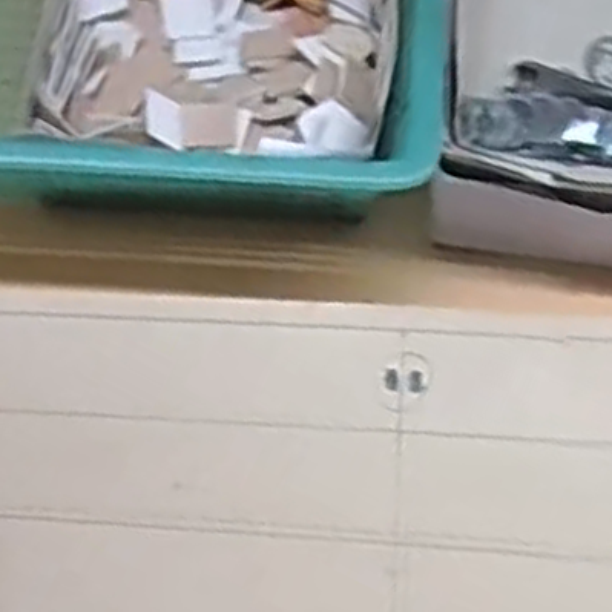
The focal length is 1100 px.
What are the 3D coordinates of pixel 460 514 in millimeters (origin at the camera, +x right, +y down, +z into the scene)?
(52, 70, 367)

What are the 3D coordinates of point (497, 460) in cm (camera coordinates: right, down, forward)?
(6.5, 5.3, 37.6)

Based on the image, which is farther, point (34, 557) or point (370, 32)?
point (370, 32)

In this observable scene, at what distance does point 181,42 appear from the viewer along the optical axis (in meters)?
0.451

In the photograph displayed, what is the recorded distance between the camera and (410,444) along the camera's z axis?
0.379 metres

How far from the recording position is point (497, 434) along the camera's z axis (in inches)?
15.00

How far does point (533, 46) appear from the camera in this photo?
419mm

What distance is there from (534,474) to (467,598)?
49mm

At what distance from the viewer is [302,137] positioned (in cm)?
40.7

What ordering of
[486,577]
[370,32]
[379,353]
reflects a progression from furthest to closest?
1. [370,32]
2. [379,353]
3. [486,577]

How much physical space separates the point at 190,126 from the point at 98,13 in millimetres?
78

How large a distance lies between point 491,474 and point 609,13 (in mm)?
178

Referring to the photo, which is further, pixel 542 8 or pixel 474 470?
pixel 542 8

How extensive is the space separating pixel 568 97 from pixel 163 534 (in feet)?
0.700

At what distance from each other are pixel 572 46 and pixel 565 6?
1.5cm

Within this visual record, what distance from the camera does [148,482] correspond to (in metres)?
0.378

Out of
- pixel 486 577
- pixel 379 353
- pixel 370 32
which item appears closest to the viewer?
pixel 486 577

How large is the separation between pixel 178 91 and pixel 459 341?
0.485ft

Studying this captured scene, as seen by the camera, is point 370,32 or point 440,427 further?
point 370,32

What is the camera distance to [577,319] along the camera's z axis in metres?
0.407

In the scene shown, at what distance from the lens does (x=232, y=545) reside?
367 millimetres

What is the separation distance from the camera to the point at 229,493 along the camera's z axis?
376 mm

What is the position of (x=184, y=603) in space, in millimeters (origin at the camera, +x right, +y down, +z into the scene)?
(-40, 98, 359)
